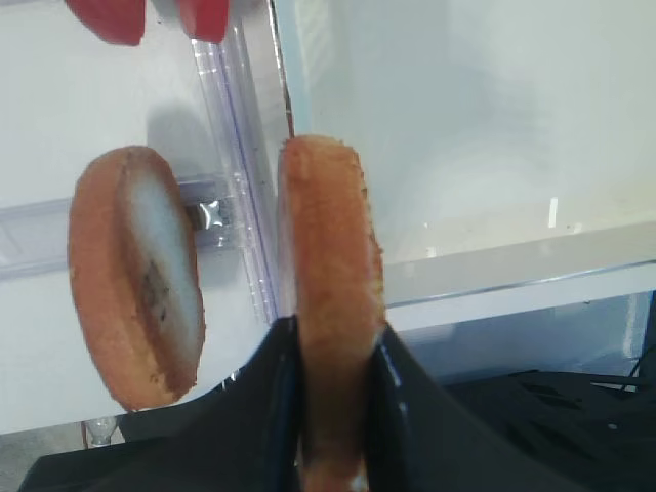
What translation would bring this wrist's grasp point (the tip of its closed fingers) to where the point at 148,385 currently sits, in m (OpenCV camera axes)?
(-0.058, 0.023, 0.038)

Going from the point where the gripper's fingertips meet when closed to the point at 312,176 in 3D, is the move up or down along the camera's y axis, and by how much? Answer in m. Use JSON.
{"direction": "up", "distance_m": 0.037}

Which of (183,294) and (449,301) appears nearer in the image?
(183,294)

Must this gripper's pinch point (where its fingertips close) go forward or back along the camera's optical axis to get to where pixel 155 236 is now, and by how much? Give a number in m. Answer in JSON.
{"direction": "forward", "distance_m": 0.057}

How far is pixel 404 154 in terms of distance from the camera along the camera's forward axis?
0.785 feet

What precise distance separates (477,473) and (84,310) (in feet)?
0.40

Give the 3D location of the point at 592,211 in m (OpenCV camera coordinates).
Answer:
(0.136, -0.006, 0.261)

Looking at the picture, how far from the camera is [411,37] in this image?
21.7 centimetres

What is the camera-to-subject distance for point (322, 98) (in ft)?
0.74

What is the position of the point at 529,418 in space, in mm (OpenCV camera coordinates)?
(178, 174, 449)

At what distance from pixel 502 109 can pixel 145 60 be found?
0.16 m

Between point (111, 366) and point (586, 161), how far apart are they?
228 millimetres

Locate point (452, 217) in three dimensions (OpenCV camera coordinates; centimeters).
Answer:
(6.3, -0.3, 25.5)

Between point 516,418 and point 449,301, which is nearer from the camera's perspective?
point 449,301

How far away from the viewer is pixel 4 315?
250mm

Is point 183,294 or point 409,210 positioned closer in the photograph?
point 183,294

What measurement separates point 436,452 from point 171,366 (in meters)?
0.12

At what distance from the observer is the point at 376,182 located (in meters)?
0.24

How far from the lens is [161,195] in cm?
19.5

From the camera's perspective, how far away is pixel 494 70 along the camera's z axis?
22.6cm

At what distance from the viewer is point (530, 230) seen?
26.3 cm

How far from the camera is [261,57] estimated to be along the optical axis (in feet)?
0.71

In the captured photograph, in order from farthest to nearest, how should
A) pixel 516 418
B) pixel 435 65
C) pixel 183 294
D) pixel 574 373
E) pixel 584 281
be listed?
pixel 574 373, pixel 516 418, pixel 584 281, pixel 435 65, pixel 183 294

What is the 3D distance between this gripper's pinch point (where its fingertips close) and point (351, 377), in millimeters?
28

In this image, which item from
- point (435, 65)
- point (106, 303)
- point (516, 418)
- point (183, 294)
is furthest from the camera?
point (516, 418)

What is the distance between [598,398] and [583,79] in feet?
1.19
